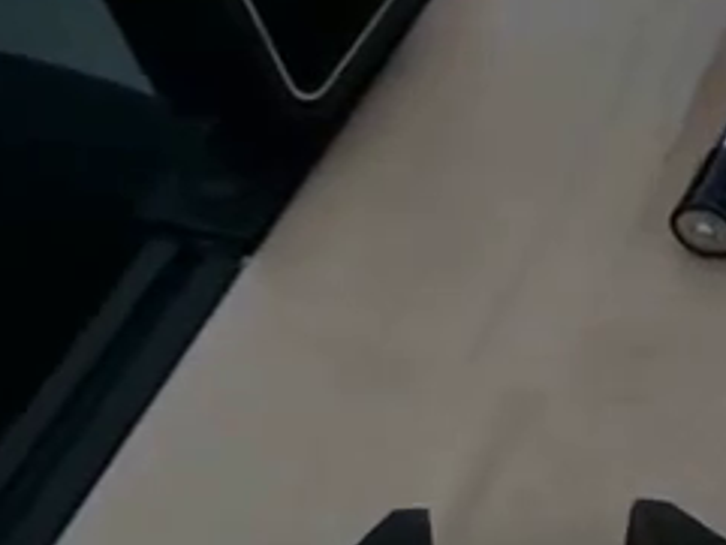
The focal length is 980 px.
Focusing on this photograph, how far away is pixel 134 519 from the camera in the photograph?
0.131m

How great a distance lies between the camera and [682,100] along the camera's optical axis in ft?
0.505

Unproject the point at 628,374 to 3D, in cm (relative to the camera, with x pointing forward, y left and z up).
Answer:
(12.4, -3.4, -1.3)

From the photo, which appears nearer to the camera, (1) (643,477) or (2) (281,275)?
(1) (643,477)

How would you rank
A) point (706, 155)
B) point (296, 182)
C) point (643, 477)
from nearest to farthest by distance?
1. point (643, 477)
2. point (706, 155)
3. point (296, 182)

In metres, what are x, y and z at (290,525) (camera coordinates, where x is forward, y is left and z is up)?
(0.123, 0.009, -0.032)

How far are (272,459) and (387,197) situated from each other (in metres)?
0.048

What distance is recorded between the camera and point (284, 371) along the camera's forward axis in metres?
0.140

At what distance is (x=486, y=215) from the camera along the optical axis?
0.149 metres

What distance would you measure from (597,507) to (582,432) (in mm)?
10

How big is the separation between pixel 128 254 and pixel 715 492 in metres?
0.101

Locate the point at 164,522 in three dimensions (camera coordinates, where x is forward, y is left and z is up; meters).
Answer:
(0.129, 0.026, -0.033)

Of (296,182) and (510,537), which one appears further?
(296,182)

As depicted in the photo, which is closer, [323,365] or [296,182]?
[323,365]

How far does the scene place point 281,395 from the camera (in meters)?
0.137

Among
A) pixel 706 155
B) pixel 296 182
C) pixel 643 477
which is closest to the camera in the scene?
pixel 643 477

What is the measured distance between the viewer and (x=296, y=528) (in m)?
0.123

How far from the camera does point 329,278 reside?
15.0cm

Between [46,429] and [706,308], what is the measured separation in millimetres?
96

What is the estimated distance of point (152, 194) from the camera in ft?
0.562

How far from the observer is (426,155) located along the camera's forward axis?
0.162 metres

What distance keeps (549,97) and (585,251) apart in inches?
1.37
